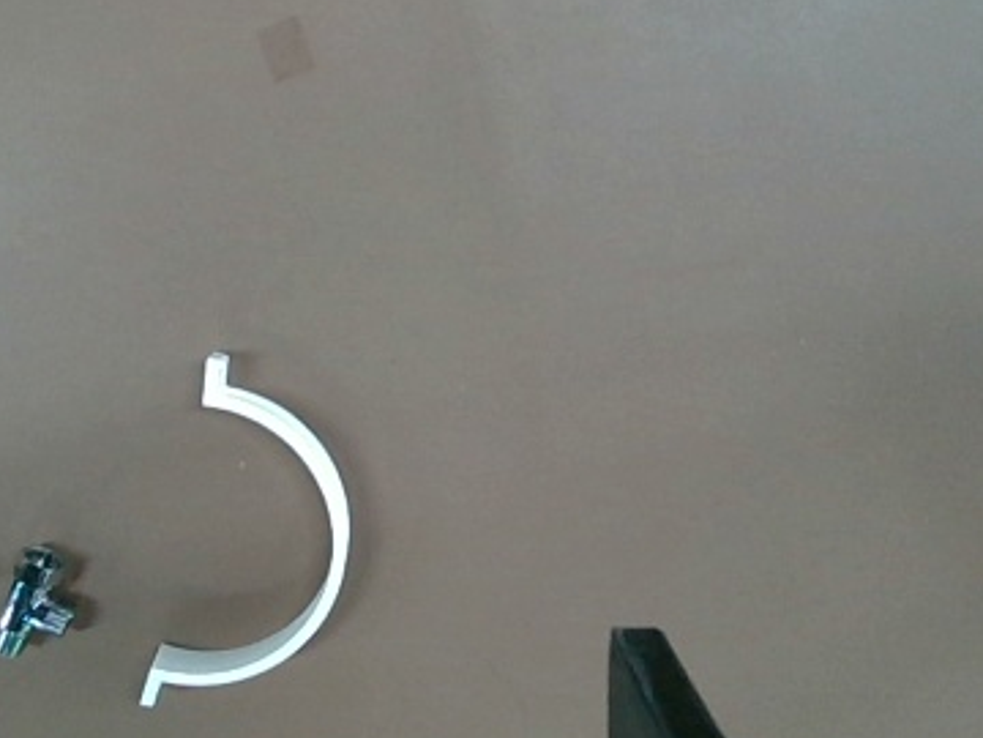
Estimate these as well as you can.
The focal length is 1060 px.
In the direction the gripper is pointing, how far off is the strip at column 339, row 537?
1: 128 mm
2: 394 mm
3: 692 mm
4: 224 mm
2: 394 mm
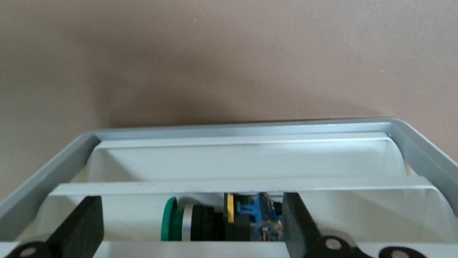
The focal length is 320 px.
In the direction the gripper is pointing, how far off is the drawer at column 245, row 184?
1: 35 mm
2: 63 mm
1: 35 mm
